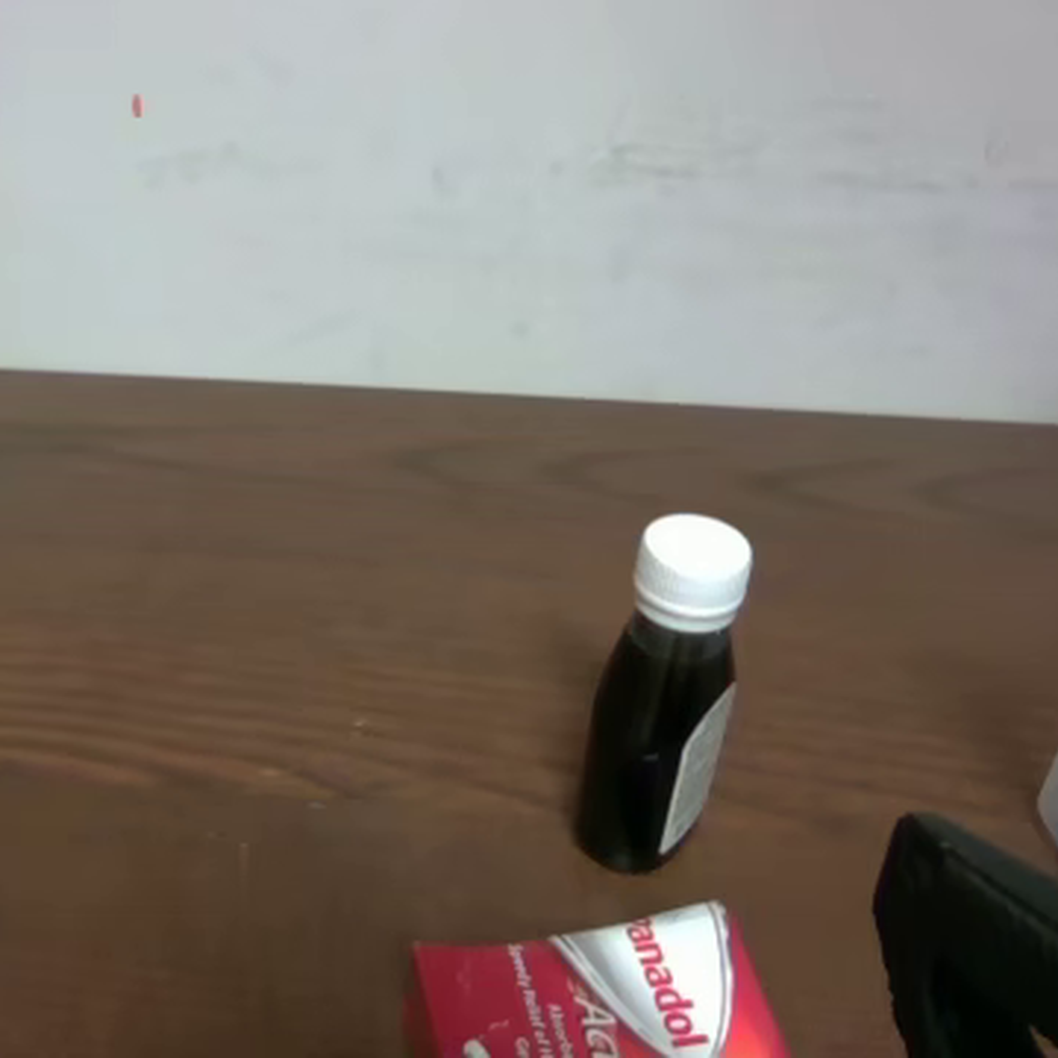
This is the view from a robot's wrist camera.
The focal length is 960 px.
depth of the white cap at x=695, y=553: 10.1 inches
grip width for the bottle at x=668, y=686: 1.5 inches
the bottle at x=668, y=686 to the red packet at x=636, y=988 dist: 3.1 inches
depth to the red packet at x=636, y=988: 9.0 inches
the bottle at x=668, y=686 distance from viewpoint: 10.5 inches
